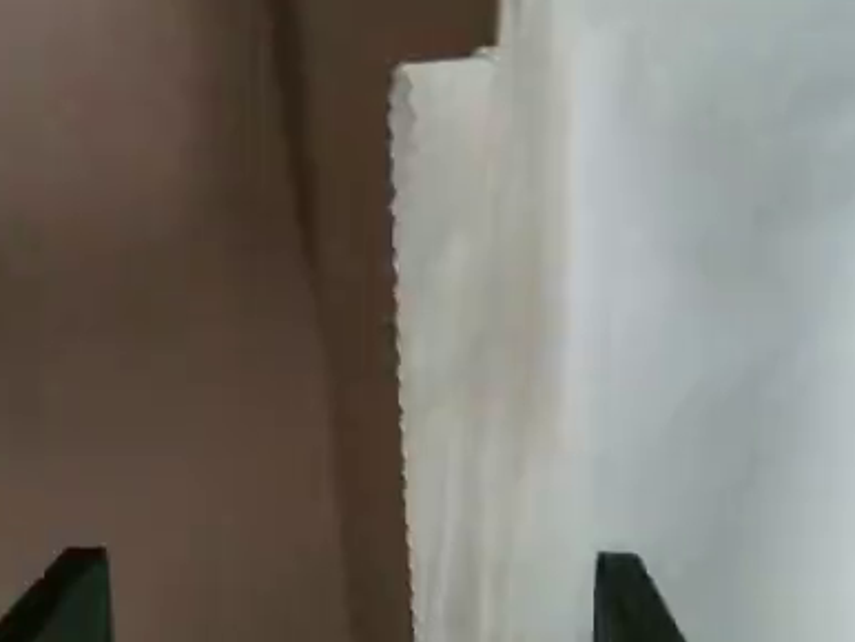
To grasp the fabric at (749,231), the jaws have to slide right.
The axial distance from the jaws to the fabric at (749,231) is 86 mm.
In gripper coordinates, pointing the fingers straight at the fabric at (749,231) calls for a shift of 101 mm to the right and 56 mm up.
